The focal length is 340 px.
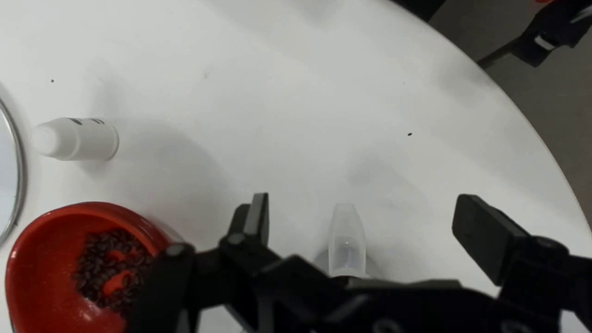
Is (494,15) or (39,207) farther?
(494,15)

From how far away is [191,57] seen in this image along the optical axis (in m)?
0.334

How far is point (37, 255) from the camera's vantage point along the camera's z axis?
31.7 centimetres

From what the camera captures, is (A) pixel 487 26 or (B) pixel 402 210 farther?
(A) pixel 487 26

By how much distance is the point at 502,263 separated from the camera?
121mm

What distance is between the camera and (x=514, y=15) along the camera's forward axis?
1.018m

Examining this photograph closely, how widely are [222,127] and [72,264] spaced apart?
20.6 cm

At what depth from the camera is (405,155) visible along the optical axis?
1.031 ft

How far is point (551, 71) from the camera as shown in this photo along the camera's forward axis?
3.382ft

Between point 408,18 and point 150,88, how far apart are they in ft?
0.839

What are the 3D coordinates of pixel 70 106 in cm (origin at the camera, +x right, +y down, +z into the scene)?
(-23.9, -6.4, 36.1)

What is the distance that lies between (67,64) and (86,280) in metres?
0.225

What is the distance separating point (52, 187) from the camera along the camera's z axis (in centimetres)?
37.5

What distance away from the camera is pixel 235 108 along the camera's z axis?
33.4 centimetres

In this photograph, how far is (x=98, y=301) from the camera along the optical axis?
0.347m

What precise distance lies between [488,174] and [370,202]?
107 millimetres

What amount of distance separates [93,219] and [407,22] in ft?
1.116

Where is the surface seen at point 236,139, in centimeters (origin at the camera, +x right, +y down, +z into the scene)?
(-5.9, -2.7, 33.7)

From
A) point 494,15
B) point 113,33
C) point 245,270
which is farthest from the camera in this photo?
point 494,15

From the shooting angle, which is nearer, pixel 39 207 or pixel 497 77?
pixel 39 207

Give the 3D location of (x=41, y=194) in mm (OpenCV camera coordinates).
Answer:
(-282, 31, 378)

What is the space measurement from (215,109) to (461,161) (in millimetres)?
237

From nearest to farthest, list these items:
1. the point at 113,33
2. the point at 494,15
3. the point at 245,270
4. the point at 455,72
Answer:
1. the point at 245,270
2. the point at 455,72
3. the point at 113,33
4. the point at 494,15
